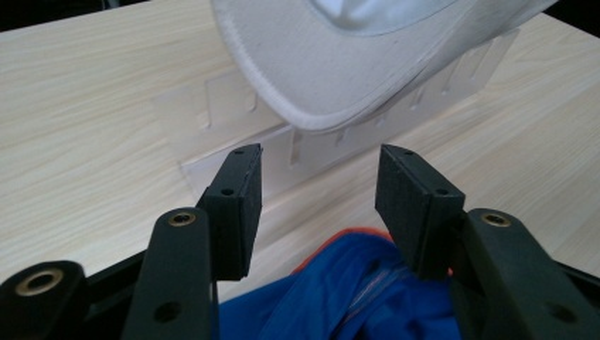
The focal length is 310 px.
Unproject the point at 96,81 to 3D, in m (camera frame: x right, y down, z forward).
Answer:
(-0.199, -0.087, 0.299)

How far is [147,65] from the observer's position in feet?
1.038

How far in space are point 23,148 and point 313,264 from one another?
0.839 feet

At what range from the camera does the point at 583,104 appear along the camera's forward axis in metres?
0.313

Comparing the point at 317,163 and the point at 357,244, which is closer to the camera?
the point at 357,244

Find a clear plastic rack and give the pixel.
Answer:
[234, 106]

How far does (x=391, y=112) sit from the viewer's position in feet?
0.782

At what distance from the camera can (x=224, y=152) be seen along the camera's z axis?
0.250 m

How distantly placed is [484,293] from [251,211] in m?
0.062

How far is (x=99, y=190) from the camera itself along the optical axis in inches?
8.96

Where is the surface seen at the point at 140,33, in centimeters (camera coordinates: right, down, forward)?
(-18.4, -15.8, 35.1)

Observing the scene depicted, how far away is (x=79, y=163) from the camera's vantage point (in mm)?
241

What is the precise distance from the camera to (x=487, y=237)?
2.65 inches

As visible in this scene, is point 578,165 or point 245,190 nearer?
point 245,190

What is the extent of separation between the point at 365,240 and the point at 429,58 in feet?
0.312

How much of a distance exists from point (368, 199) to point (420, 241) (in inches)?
6.00

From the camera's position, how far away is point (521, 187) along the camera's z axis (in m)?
0.245

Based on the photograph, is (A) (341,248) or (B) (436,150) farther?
(B) (436,150)
